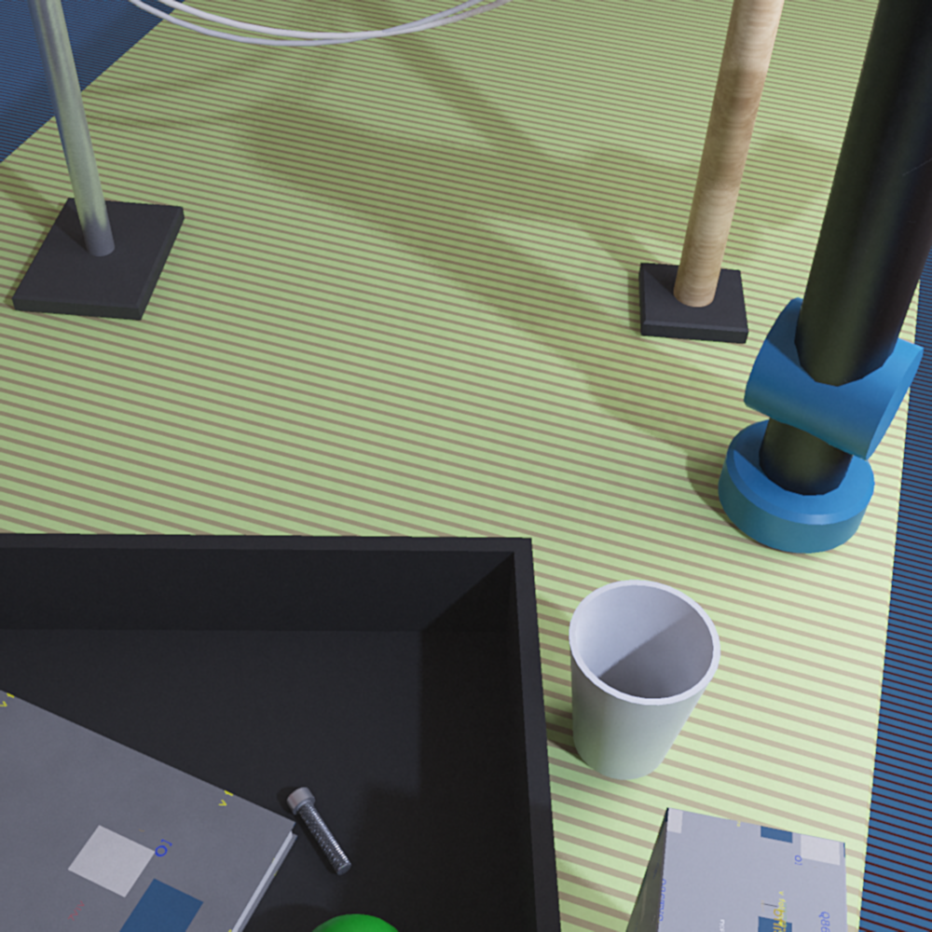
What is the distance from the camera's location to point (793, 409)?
2.149ft

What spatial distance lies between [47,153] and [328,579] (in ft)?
1.862

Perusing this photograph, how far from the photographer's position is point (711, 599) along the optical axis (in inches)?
27.17

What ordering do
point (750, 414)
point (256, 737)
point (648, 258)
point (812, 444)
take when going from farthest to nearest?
1. point (648, 258)
2. point (750, 414)
3. point (812, 444)
4. point (256, 737)

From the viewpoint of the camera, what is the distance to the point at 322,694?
0.632m

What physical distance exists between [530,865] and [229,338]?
46.7 centimetres

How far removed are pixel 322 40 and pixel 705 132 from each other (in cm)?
43.8

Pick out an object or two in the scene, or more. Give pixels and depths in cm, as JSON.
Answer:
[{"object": "bolt", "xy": [318, 828], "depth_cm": 57.0}]

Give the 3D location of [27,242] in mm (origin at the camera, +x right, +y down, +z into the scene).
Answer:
(-340, -173, 907)

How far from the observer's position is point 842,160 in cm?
54.3

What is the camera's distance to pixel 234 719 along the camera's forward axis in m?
0.620

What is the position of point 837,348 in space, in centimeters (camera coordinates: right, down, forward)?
(19.5, -6.2, 61.5)

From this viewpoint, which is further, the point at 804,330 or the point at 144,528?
the point at 144,528

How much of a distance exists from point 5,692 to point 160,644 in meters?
0.084

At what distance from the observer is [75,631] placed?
65.5 cm

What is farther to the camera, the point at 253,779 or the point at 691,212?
the point at 691,212

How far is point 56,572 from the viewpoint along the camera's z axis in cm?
61.9

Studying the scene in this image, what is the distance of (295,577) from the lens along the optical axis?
0.626m
